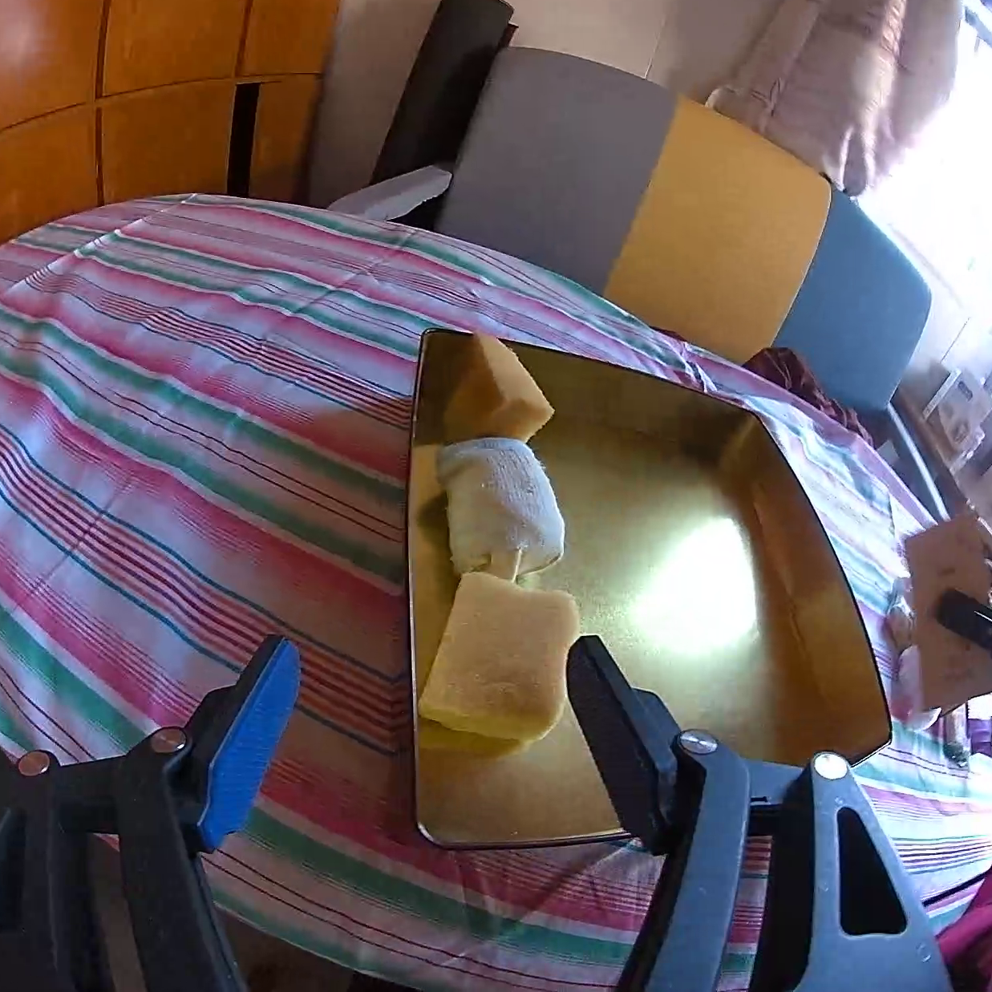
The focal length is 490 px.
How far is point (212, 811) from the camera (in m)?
0.062
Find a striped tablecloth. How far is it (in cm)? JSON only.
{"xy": [137, 447], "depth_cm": 25.4}
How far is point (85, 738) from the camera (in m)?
0.154
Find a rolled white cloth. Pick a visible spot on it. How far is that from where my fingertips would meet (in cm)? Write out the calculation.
Where the fingertips would meet: at (430, 638), depth ≈ 13.1 cm
Rolled white cloth: at (506, 512), depth ≈ 22.2 cm
Forward = object depth - fingertip depth = 22.2 - 13.1 = 9.1 cm
Right of the fingertips ≈ 3.4 cm
Down from the fingertips ≈ -3.4 cm
Distance = √(forward² + right² + down²) = √(9.1² + 3.4² + (-3.4)²) = 10.3 cm
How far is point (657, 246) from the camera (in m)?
0.798
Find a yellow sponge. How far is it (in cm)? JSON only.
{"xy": [504, 394], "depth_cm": 24.8}
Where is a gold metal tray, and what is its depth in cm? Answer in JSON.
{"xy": [794, 581], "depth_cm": 27.5}
